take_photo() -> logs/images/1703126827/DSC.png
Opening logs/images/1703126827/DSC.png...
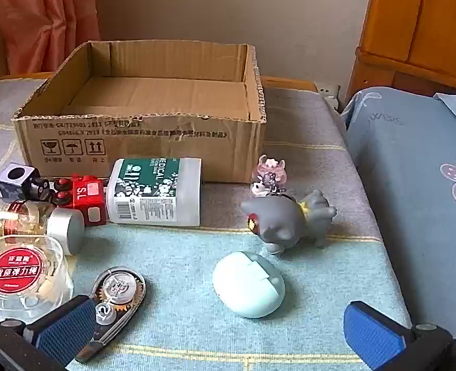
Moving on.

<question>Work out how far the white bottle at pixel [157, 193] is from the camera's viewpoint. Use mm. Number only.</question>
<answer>330</answer>
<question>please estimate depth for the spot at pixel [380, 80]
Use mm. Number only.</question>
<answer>893</answer>
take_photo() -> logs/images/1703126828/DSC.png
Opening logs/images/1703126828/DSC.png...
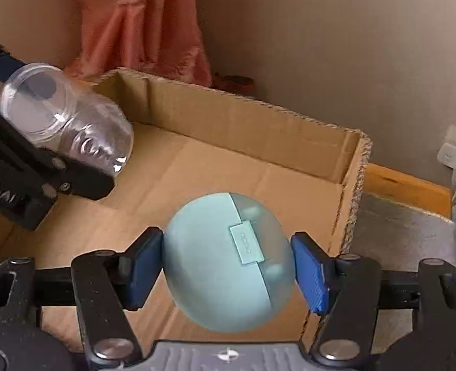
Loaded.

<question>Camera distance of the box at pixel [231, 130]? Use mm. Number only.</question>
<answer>361</answer>
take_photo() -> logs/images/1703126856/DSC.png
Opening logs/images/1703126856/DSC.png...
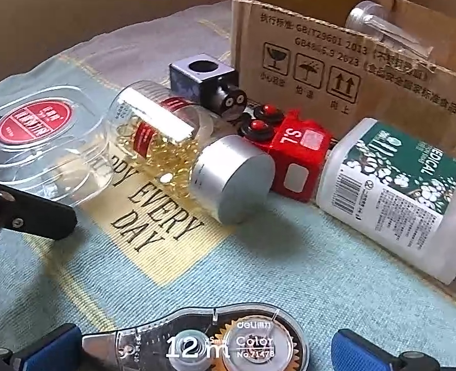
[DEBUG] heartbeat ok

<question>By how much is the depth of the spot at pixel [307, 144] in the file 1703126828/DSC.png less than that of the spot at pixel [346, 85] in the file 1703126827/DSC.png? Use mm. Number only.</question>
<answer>786</answer>
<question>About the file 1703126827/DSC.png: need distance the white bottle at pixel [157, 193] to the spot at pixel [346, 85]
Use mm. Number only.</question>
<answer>956</answer>
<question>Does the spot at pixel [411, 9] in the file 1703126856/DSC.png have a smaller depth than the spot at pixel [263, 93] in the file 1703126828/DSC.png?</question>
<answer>yes</answer>
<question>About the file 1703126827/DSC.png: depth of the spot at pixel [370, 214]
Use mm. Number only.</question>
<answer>393</answer>
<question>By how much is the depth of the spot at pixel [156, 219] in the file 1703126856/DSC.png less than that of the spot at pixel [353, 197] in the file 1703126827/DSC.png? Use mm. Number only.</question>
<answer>212</answer>
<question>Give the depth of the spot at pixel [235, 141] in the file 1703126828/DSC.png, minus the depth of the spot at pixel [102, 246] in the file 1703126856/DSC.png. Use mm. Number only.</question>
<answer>188</answer>
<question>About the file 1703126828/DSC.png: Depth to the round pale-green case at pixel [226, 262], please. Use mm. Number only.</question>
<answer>125</answer>
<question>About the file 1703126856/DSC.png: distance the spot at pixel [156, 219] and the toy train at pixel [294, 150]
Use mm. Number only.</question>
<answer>81</answer>
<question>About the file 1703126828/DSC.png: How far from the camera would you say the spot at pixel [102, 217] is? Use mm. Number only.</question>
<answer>309</answer>
